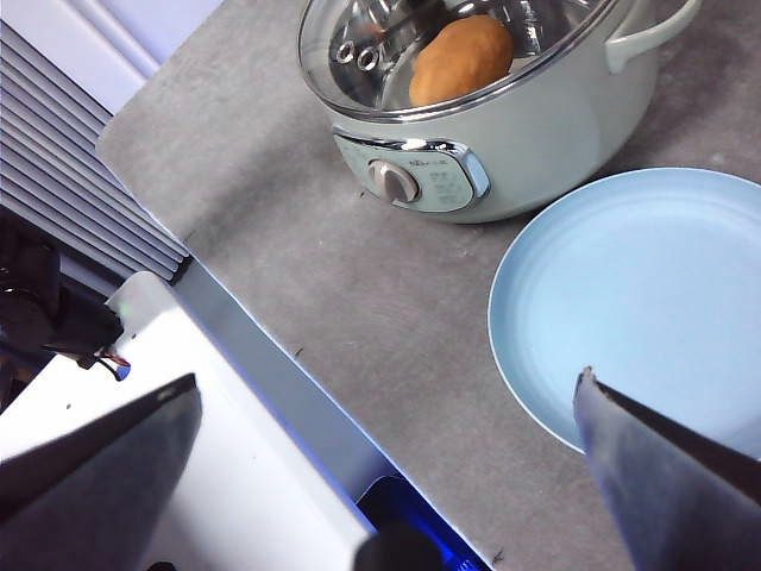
Q: What translation, sideways and vertical only, points the jaws at the steamer near [535, 132]? Roughly is fine. Reply in plain English.
A: Roughly 91 millimetres right and 39 millimetres up.
Q: What about the golden-brown potato near [463, 57], within 230 millimetres of the jaw tips? True or false?
A: false
Q: Depth estimate for the steamer near [535, 132], please. Roughly is fine. Reply in plain English.
A: That's 334 millimetres.
